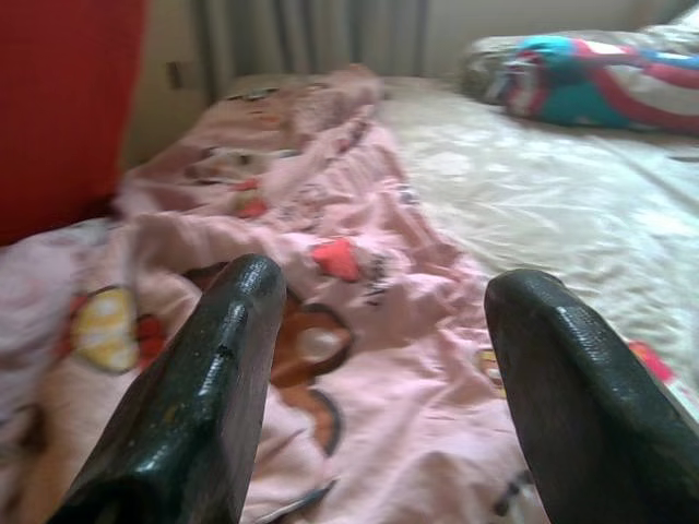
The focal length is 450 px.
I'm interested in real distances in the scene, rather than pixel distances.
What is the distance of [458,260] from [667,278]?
305 mm

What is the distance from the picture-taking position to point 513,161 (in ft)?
2.970

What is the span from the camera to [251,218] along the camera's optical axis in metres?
0.610

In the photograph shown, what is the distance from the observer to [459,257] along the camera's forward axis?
567mm

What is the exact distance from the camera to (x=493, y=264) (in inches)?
24.16

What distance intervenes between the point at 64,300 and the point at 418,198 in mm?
543

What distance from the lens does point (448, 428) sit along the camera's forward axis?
36.8 cm

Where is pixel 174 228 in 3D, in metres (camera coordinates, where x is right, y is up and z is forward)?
(-0.156, 0.029, 0.396)

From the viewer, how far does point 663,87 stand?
0.990m

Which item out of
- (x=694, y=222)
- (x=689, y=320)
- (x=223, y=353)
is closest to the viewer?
(x=223, y=353)

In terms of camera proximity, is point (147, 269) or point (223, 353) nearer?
point (223, 353)

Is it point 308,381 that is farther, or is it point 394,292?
point 394,292

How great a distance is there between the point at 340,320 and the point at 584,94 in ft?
3.047

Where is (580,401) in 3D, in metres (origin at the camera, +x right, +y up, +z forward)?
(0.033, -0.020, 0.063)

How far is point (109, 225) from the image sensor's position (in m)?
0.581

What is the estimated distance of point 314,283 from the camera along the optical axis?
44.4 centimetres

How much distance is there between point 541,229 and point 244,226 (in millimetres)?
484

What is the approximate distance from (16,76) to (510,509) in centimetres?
56.9

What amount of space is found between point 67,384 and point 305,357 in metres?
0.196

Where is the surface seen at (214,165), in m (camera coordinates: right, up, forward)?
(-0.234, 0.166, 0.770)

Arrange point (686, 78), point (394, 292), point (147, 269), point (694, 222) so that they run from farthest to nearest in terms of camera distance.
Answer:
point (686, 78), point (694, 222), point (394, 292), point (147, 269)

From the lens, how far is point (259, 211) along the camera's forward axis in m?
0.627

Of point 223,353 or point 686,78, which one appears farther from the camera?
point 686,78
